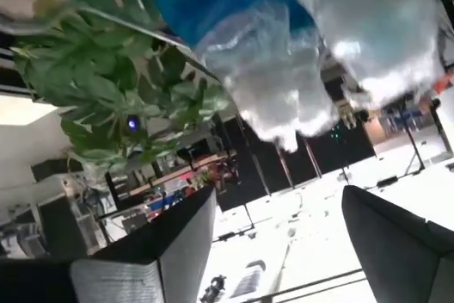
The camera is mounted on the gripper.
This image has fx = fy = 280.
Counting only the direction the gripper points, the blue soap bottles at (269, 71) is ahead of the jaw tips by 3 cm.
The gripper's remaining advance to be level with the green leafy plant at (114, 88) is 10 cm.
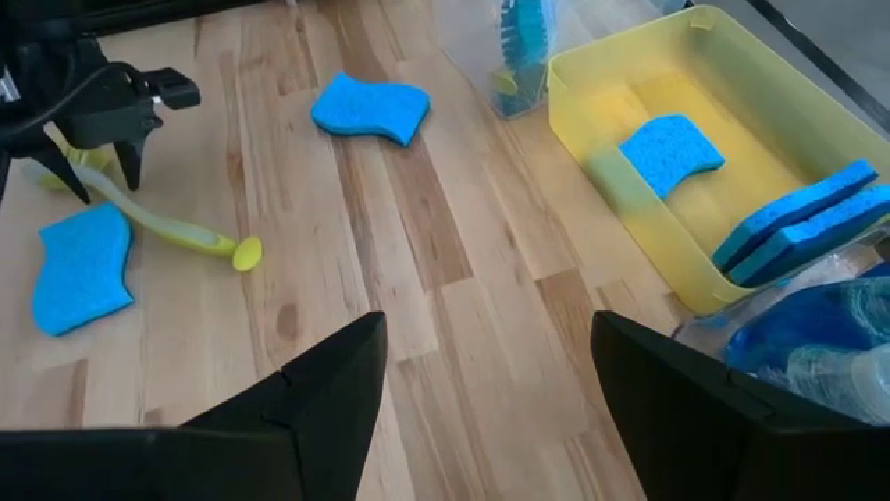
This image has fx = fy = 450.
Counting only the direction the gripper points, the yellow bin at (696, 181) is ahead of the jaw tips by 31 cm.
